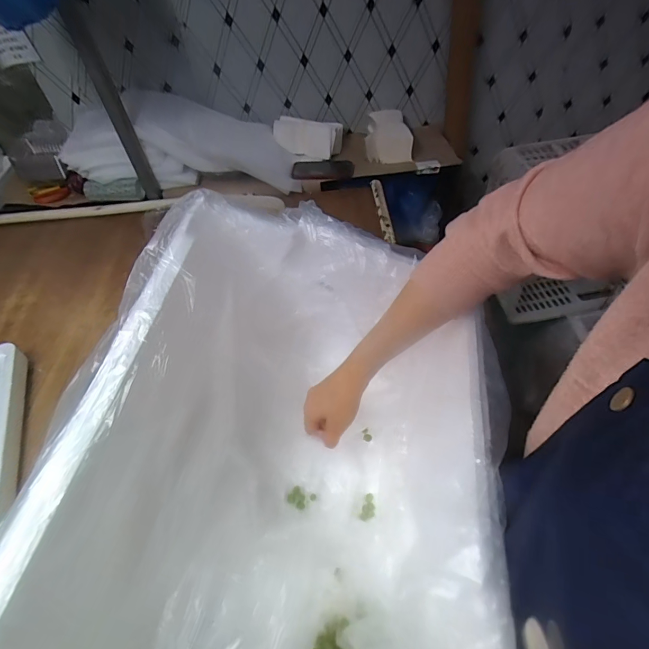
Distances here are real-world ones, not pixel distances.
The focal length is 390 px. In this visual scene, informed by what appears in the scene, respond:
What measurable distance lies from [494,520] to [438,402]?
0.432 ft

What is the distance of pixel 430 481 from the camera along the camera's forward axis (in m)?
0.394

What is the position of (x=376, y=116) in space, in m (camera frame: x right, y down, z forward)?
(0.153, -0.614, 1.146)

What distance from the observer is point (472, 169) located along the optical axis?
4.481 ft

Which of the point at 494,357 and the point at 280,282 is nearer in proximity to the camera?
the point at 494,357

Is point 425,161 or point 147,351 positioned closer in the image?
point 147,351

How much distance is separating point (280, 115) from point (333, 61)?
0.196m

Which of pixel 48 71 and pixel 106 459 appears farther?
pixel 48 71

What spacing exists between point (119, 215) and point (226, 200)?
0.732m

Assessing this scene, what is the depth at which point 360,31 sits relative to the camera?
0.977m

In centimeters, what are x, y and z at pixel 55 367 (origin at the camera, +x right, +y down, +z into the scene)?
(-50.6, 8.1, 73.0)

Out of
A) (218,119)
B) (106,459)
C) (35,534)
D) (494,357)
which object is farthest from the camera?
(218,119)

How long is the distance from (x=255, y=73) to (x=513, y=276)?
3.131 ft

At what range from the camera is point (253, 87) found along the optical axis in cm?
103.9

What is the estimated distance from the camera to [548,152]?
3.877ft

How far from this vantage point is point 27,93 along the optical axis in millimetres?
1286

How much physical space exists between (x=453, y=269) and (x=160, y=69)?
1.004m

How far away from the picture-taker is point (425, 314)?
41.9 cm

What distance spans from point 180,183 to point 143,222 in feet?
0.494

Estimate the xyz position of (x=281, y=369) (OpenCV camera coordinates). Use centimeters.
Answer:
(-5.9, 6.2, 53.3)

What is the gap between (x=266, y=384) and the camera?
1.728 ft

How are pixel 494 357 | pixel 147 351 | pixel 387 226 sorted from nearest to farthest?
pixel 147 351
pixel 494 357
pixel 387 226

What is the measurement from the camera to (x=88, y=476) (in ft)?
0.876
